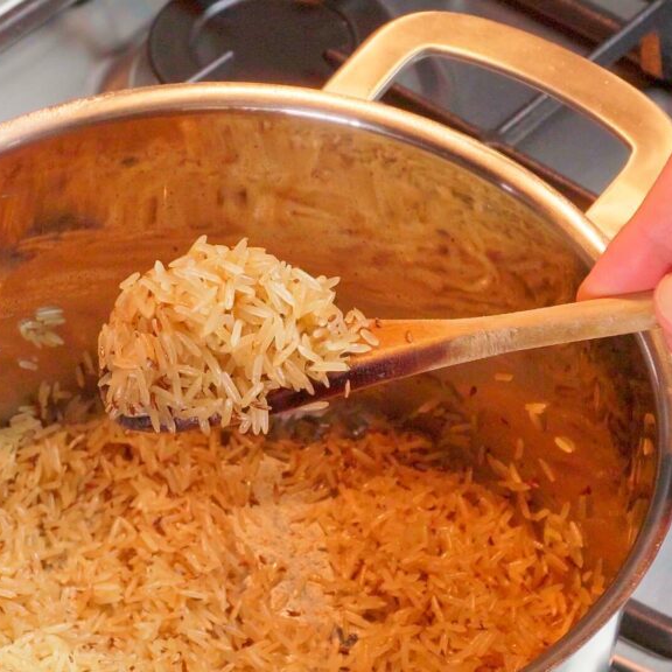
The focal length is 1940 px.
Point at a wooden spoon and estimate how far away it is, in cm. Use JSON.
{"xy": [462, 344], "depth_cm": 49.7}
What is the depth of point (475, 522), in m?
0.56
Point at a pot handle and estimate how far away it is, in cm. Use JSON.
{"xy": [530, 72], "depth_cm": 52.0}
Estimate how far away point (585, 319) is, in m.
0.48
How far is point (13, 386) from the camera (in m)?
0.59
